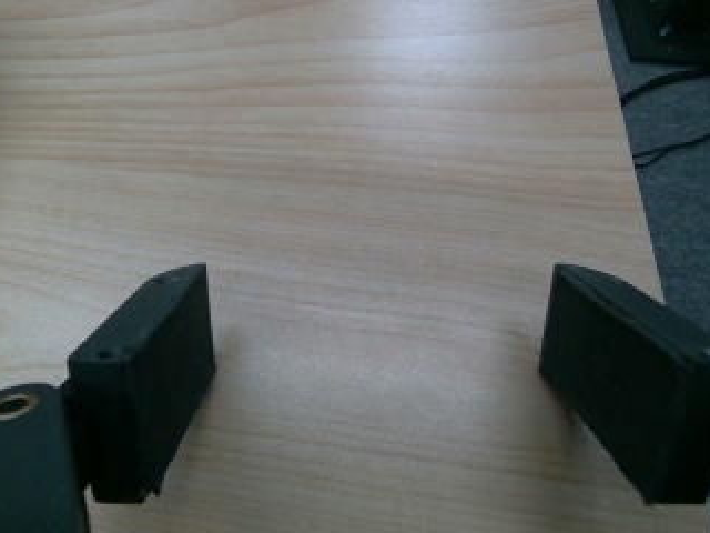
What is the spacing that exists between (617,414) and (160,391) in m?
0.068

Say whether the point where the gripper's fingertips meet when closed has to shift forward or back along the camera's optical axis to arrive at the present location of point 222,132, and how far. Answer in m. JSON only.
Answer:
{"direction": "forward", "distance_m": 0.024}

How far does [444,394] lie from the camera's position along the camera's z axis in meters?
0.101

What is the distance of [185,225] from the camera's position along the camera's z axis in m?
0.120

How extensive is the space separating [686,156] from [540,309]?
3.728ft

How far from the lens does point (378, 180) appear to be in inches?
5.05

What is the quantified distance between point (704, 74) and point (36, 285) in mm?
1431

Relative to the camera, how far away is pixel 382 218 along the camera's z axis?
0.122 metres

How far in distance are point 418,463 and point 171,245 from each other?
76 mm

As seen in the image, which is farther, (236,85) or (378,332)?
(236,85)

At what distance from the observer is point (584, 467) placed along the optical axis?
95 millimetres

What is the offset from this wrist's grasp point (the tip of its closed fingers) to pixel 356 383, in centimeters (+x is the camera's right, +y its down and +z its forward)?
(-0.5, 1.6, -1.1)

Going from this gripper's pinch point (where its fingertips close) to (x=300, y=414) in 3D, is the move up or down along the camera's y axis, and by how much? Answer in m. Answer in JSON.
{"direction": "down", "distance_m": 0.022}

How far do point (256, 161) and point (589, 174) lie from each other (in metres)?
0.090

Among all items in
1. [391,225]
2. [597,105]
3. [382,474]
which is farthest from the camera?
[597,105]

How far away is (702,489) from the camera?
6.6 centimetres

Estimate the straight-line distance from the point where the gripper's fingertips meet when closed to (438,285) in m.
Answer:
0.015

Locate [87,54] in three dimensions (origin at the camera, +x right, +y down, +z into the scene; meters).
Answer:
(-0.086, -0.068, 0.151)

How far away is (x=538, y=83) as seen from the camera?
0.148m

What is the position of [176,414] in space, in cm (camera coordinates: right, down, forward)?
(-2.7, 2.3, 7.3)

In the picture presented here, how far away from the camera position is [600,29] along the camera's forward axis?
0.529 ft

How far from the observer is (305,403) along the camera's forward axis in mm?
99

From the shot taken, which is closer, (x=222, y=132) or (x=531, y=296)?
(x=531, y=296)

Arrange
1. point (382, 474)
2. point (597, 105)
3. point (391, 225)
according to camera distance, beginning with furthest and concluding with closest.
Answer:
point (597, 105)
point (391, 225)
point (382, 474)

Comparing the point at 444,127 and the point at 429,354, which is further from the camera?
the point at 444,127

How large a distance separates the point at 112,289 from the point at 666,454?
0.362 feet

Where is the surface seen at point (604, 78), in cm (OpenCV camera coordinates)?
(7.6, -5.7, 14.9)
